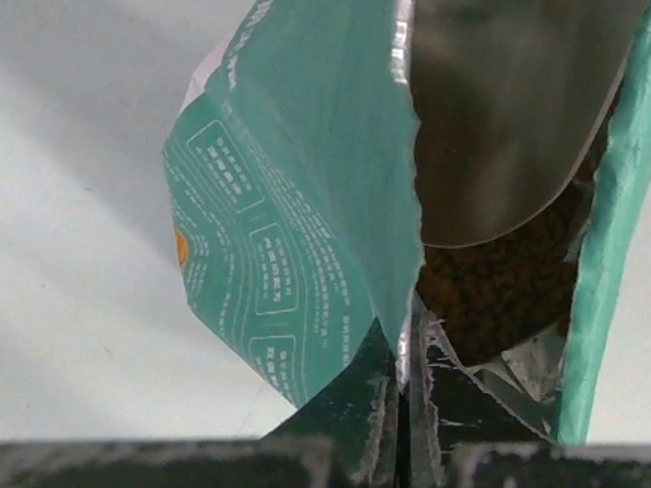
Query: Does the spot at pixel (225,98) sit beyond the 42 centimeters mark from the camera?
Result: nope
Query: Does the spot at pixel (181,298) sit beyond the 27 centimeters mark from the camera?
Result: yep
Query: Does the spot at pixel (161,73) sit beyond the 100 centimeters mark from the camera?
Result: nope
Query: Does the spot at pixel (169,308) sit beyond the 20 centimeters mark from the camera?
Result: yep
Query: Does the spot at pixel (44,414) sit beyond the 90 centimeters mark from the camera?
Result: nope
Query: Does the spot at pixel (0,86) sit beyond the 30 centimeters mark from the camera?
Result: yep
